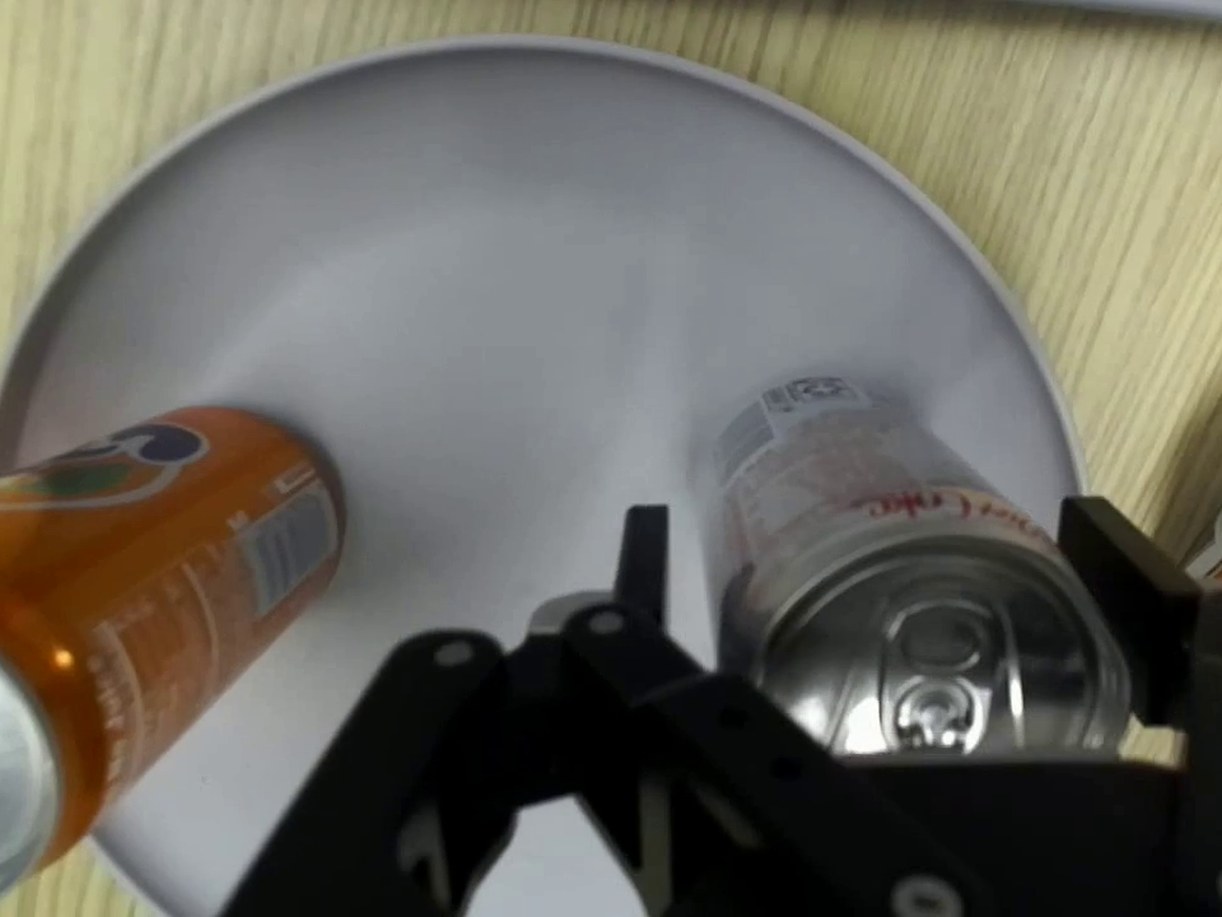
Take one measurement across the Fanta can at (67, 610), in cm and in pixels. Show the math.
Real span ≈ 5.6 cm
Edges: (12, 476), (137, 779)
Apparent span = √((137 − 12)² + (779 − 476)²) = 328 px
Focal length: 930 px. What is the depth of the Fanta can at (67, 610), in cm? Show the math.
Distance from the camera = focal length × real span / apparent span = 930 × 5.6 / 328 = 15.9 cm
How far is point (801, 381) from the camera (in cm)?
21.4
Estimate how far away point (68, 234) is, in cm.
21.3
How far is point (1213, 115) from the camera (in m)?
0.207
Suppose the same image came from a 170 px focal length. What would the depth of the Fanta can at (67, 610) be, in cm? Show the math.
Distance from the camera = focal length × real span / apparent span = 170 × 5.6 / 328 = 2.9 cm
